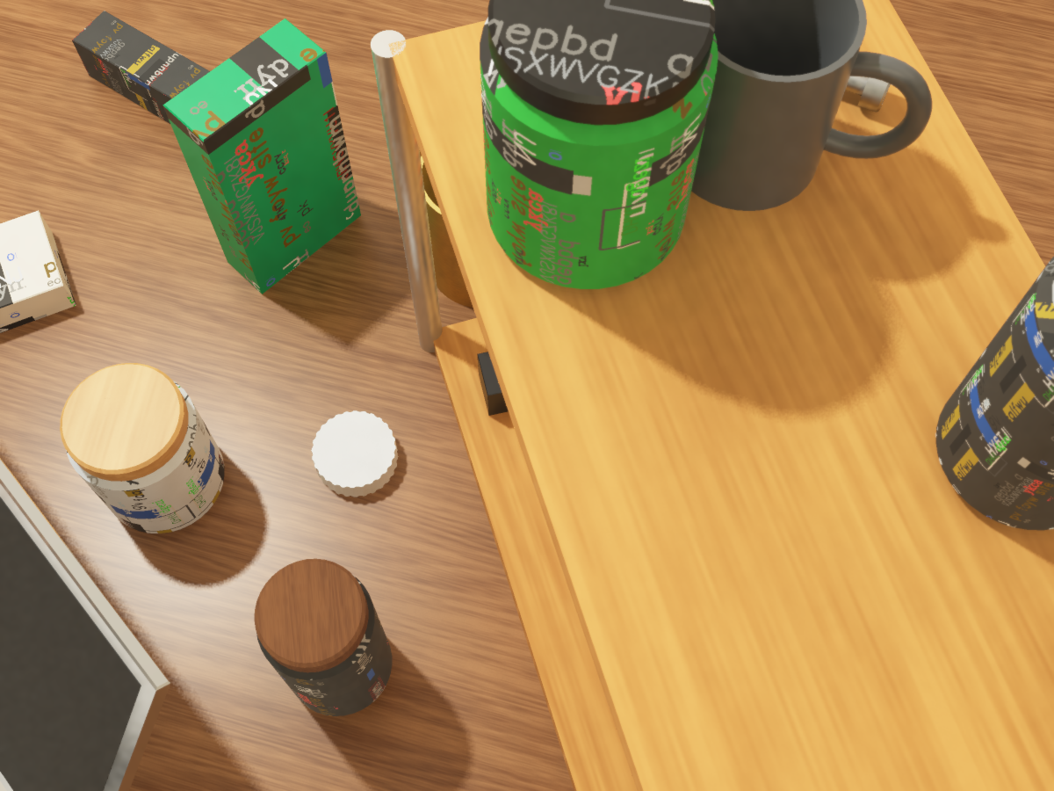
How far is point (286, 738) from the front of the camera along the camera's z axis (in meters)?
0.735

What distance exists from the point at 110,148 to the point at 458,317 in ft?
1.014

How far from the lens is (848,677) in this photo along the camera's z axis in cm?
45.0

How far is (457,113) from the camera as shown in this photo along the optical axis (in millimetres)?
564

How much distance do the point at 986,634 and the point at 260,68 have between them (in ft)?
1.716

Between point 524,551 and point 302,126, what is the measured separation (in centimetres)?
30.7

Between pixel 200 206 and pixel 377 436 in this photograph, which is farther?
pixel 200 206

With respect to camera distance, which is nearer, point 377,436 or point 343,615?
point 343,615

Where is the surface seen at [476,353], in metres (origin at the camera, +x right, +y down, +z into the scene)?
(-0.035, -0.029, 0.832)

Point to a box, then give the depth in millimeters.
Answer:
(268,154), 766 millimeters

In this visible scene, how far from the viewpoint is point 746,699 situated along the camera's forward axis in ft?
1.465

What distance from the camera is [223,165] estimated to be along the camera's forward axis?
2.429ft

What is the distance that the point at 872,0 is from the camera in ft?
1.953

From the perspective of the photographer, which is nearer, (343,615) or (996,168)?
(343,615)

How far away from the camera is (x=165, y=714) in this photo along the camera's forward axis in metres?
0.741

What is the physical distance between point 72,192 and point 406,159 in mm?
380

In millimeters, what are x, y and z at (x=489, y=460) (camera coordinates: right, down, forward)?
(-25, 43, 797)

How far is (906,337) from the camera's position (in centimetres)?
51.3
